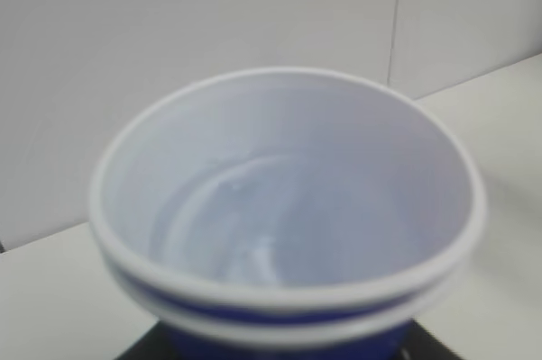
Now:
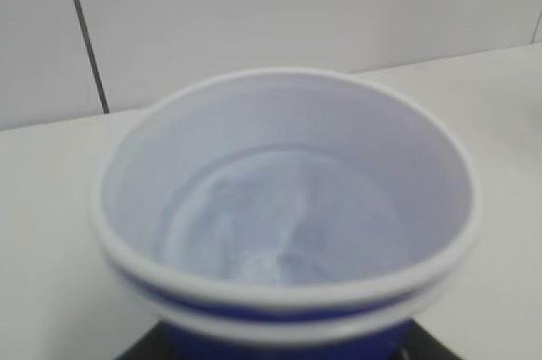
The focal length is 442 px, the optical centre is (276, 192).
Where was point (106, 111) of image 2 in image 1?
[1, 252]
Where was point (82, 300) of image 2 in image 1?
out of view
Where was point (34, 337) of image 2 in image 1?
out of view
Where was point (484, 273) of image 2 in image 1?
out of view
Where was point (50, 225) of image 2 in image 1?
out of view
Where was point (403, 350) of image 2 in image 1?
on the gripper
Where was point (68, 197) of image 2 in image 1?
out of view
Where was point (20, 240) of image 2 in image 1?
out of view
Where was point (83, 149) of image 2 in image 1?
out of view
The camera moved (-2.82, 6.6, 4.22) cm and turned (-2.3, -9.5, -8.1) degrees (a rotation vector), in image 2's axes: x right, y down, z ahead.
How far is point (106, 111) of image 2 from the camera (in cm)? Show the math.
Same point in image 1: (1, 252)
Lens distortion: small
Without the rotation = (1, 252) rotated by (2.3, 9.5, 8.1) degrees = (90, 199)
Parallax in y = 199 − 111 = 88 px
Pixels from centre = 199 − 192 = 7 px
Depth = (focal length × move down − pixels from centre × move ahead) / parallax = (442 × 6.6 − 7 × 4.22) / 88 = (2917.2 − 29.54) / 88 = 2887.66 / 88 = 32.8 cm
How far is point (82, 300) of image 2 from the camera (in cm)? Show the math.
Same point in image 1: out of view, so can't triangulate
Depth ≈ 18.9 cm
